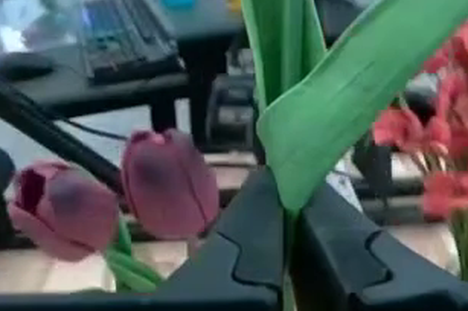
How much jaw opening does the dark red tulip near (x=64, y=211) require? Use cm. A rough figure will do. Answer in JSON.
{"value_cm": 3}

Is the dark red tulip near (x=64, y=211) nearer the camera than the green leaf near (x=134, y=273), or is it the reverse? Answer in JSON.
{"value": "dark red tulip"}

What is the real-world size of the dark red tulip near (x=64, y=211) at its longest? Use cm. A rough figure will do. Answer in JSON.
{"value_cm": 4}

